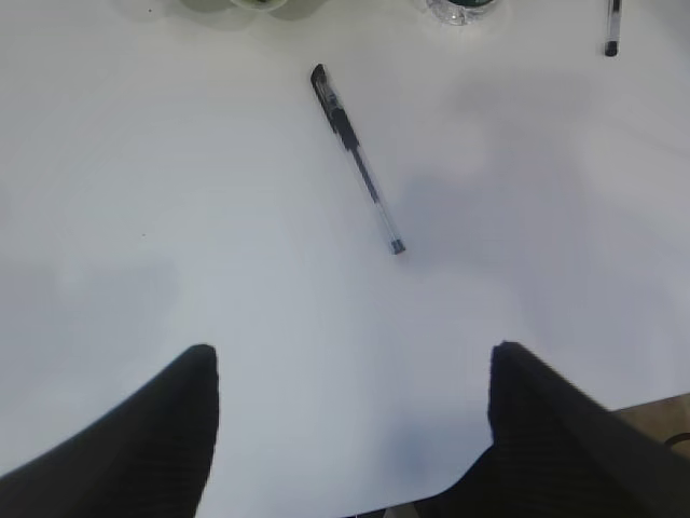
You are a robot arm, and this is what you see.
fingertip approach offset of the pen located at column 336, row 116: 0.289 metres
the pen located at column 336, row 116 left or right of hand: Left
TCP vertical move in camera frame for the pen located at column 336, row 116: Up
